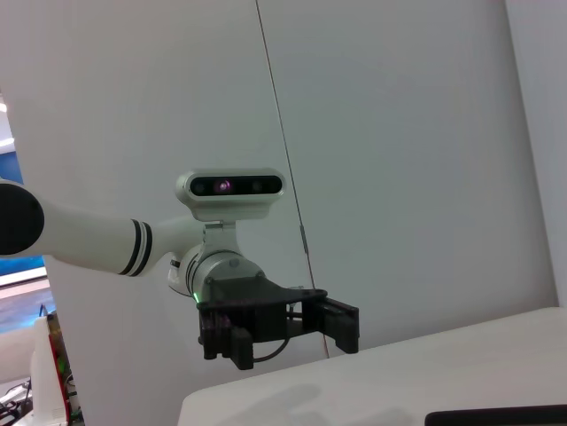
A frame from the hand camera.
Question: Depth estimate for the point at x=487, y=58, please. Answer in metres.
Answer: 0.806 m

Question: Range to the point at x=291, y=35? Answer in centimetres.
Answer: 79.2 cm

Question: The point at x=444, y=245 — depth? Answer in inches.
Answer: 32.6 in

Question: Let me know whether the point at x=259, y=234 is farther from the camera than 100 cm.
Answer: No

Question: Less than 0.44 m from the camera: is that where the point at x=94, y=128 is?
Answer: No

